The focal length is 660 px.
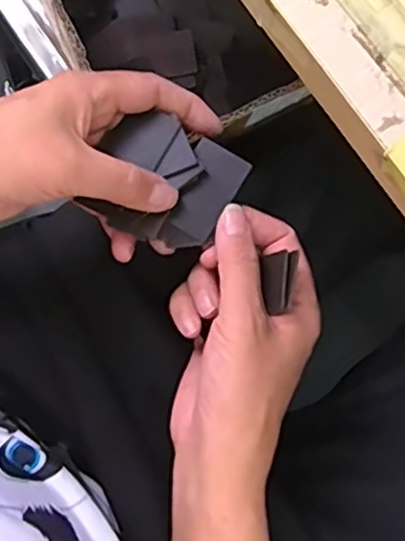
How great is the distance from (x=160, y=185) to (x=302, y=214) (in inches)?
6.32

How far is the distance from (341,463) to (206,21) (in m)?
0.34

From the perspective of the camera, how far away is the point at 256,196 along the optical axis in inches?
18.05

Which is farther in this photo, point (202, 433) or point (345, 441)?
point (345, 441)

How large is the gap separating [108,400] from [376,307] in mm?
259

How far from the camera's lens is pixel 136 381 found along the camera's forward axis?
40.2 cm

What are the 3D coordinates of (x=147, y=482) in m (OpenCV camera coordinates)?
(-0.032, 0.115, 0.396)

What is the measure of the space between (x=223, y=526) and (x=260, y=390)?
65 mm

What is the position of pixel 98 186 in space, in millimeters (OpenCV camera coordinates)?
(-56, -45, 346)

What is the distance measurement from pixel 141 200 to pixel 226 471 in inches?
5.63

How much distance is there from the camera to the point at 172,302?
0.40 meters

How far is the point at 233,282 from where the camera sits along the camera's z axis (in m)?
0.36

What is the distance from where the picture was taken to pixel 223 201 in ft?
1.26

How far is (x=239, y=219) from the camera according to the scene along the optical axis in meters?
0.38

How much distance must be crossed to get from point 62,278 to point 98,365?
0.06m

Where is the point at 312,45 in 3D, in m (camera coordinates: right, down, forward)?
(0.044, -0.090, 0.254)

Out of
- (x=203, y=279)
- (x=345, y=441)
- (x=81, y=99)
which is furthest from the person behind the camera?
(x=345, y=441)

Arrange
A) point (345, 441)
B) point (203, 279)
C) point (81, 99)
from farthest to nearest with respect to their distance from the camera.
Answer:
point (345, 441) → point (203, 279) → point (81, 99)

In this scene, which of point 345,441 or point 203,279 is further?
point 345,441

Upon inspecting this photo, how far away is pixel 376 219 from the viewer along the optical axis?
0.53m

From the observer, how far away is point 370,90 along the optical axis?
0.25 metres

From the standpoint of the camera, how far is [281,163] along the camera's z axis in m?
0.48
